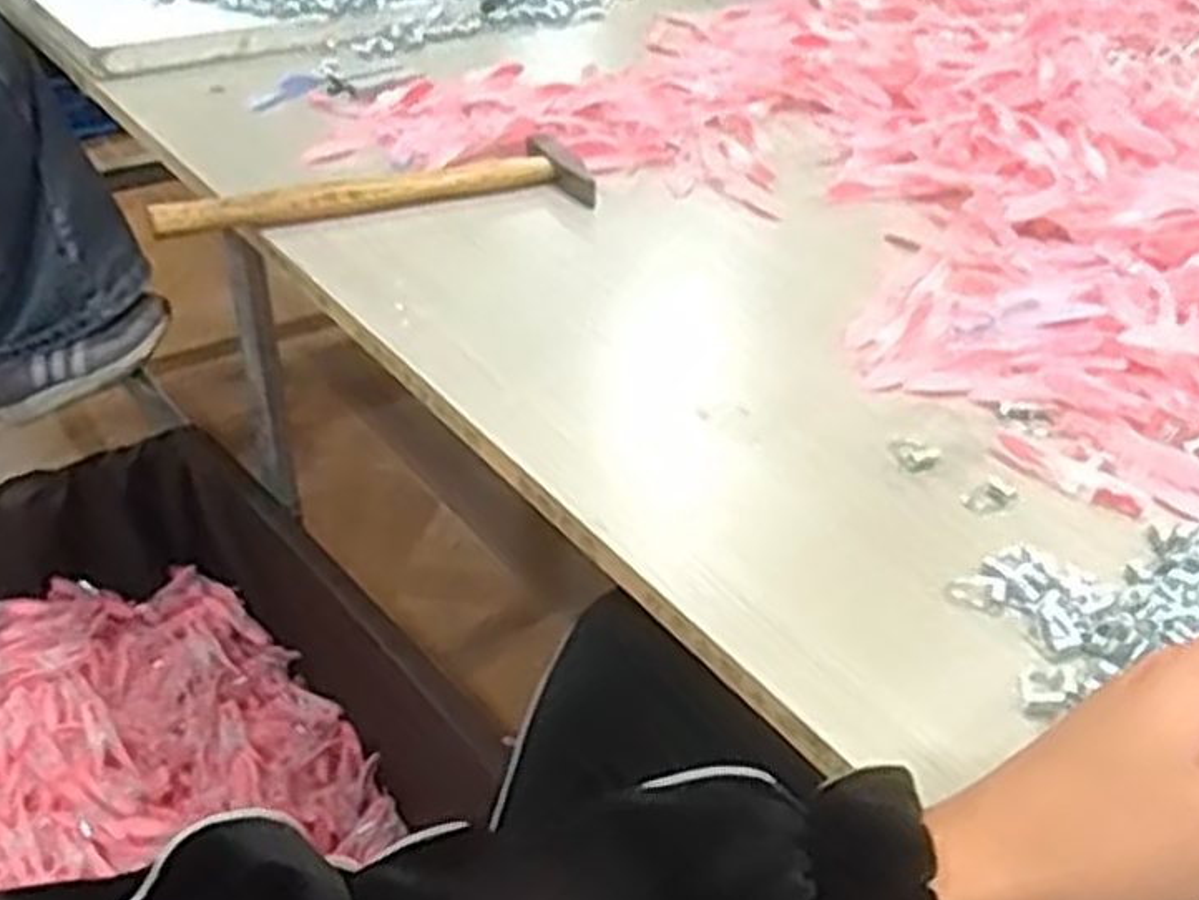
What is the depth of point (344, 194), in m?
0.778
